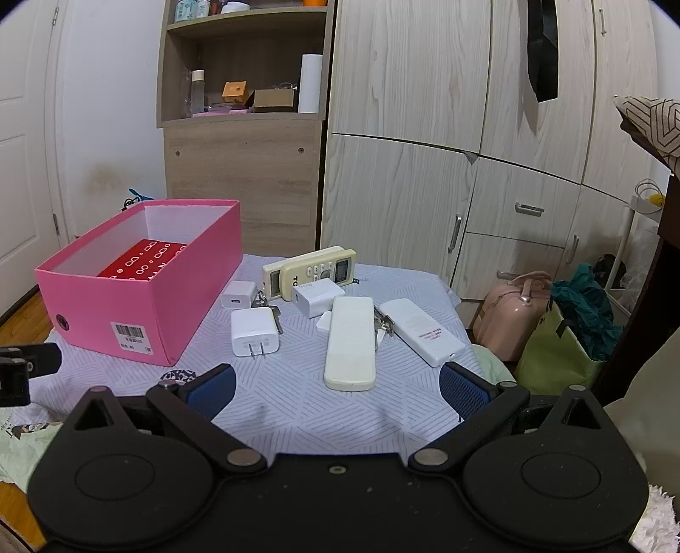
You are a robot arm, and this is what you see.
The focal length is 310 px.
1. Check if pixel (110,85) is closer to camera than pixel (92,363). Return a boolean.
false
2. Please determine how far apart pixel (238,404) and pixel (281,375) are. Measure in mm. Roughly is fine. Answer in a sentence.
The estimated distance from pixel (281,375) to pixel (238,404) is 58 mm.
3. Pixel (96,230) is less than 630 mm from camera, true? Return a boolean.
true
4. Give me the range from the camera to pixel (281,375). Measure in mm. Roughly is fine. Answer in a sentence.
Pixel (281,375) is at a depth of 324 mm.
5. Camera distance of pixel (489,193) (mm)? Roughly is fine. Answer in a sentence.
Pixel (489,193) has a depth from the camera of 754 mm.
6. Is pixel (235,164) at less than 470 mm from the camera? Return a boolean.
false
7. Find the real distance, not the image one, between pixel (110,85) and pixel (96,230). Measure in mm. Roughly is fine. Answer in a sentence.
Pixel (110,85) and pixel (96,230) are 1156 mm apart.
